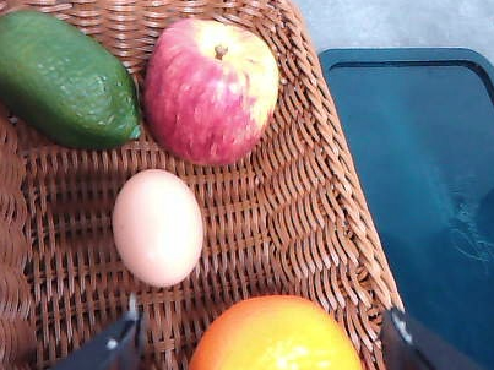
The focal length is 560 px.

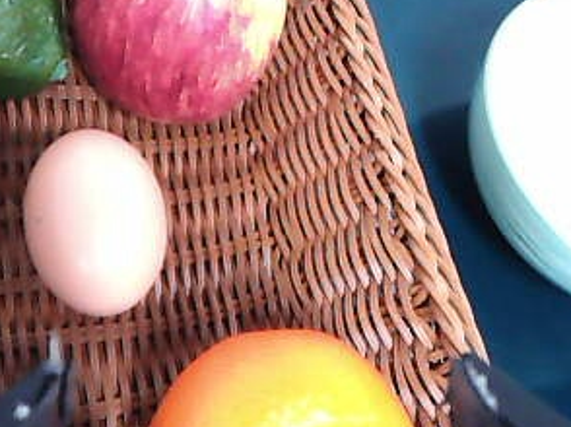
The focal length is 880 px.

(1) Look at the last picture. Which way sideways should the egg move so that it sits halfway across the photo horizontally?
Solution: Right
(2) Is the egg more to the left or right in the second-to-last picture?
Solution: Left
